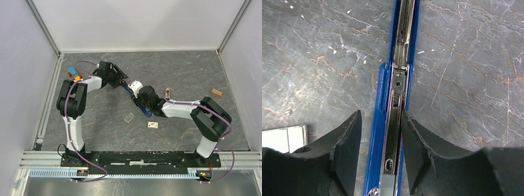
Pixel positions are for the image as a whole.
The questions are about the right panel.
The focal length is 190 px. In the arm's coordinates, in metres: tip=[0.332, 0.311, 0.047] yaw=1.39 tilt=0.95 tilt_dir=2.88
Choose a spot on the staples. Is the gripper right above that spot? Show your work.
Staples: at (271, 138)
Spot straight below the gripper: (378, 113)
Error right in the image ≈ -0.097 m
Error up in the image ≈ -0.024 m
Image right, in the arm's axes = (cos(yaw), sin(yaw)) = (cos(1.39), sin(1.39)) = (0.180, 0.984)
Image up, in the arm's axes = (-sin(yaw), cos(yaw)) = (-0.984, 0.180)
Move = error right · image right + error up · image up = -0.097 · (0.180, 0.984) + (-0.024) · (-0.984, 0.180) = (0.006, -0.100) m
New position = tip + move = (0.332, 0.311) + (0.006, -0.100) = (0.338, 0.211) m
Distance to move = √(0.006² + (-0.100)²) = 0.100 m
Lined up (within 0.02 m)? 0.100 ≥ 0.02, so no
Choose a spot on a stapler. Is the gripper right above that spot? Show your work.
Stapler: at (392, 97)
Spot straight below the gripper: (378, 113)
Error right in the image ≈ 0.011 m
Error up in the image ≈ 0.014 m
Image right, in the arm's axes = (cos(yaw), sin(yaw)) = (cos(1.39), sin(1.39)) = (0.180, 0.984)
Image up, in the arm's axes = (-sin(yaw), cos(yaw)) = (-0.984, 0.180)
Move = error right · image right + error up · image up = 0.011 · (0.180, 0.984) + 0.014 · (-0.984, 0.180) = (-0.012, 0.013) m
New position = tip + move = (0.332, 0.311) + (-0.012, 0.013) = (0.320, 0.324) m
Distance to move = √((-0.012)² + 0.013²) = 0.018 m
Lined up (within 0.02 m)? 0.018 < 0.02, so yes
